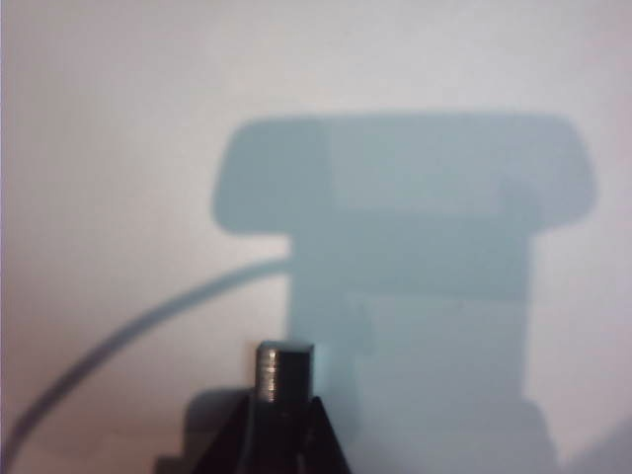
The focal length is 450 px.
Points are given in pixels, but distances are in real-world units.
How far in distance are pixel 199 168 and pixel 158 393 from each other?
0.173ft

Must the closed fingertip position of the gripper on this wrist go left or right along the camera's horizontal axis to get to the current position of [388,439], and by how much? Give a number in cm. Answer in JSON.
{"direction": "right", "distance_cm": 2.4}

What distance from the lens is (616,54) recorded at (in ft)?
0.31

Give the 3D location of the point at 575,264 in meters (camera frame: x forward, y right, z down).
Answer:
(0.097, 0.055, 0.006)

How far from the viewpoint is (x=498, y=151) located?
0.10 meters

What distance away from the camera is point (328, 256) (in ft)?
0.33

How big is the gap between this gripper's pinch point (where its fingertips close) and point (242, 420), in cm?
1.1

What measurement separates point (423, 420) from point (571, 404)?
3.2cm

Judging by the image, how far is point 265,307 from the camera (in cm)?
10.2

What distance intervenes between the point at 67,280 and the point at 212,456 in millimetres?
55

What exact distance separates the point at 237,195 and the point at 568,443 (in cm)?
9.2

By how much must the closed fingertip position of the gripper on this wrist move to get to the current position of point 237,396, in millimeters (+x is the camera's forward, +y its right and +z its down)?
(8, -10, 0)

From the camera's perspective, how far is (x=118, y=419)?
105 mm

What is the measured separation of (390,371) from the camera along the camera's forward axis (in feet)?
0.33

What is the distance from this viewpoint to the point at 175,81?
3.93 inches

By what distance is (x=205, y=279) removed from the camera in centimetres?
10.2

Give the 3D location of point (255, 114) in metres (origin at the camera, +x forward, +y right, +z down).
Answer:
(0.099, -0.015, -0.027)

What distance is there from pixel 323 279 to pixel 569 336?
2.16 inches

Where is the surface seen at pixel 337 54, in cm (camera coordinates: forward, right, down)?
(9.8, 0.3, -3.9)

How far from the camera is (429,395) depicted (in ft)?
0.33

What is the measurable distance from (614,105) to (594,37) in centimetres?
1.5
